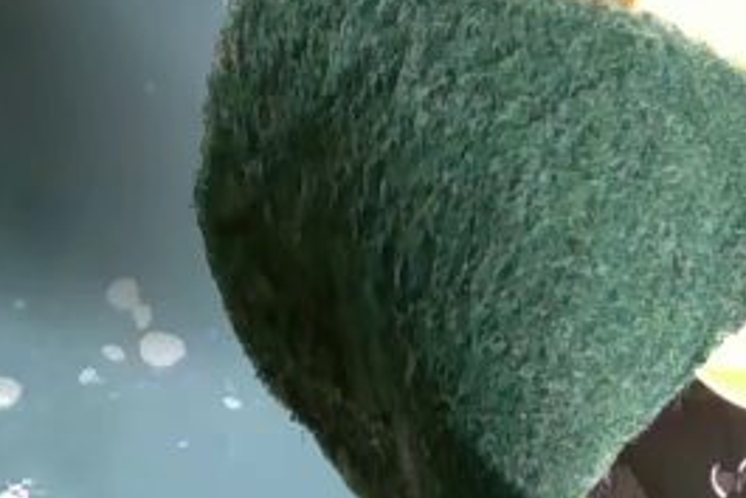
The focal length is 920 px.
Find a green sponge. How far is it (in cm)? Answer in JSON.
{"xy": [516, 195], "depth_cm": 8.2}
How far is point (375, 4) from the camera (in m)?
0.084
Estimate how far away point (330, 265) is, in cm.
8.6
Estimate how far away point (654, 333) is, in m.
0.085
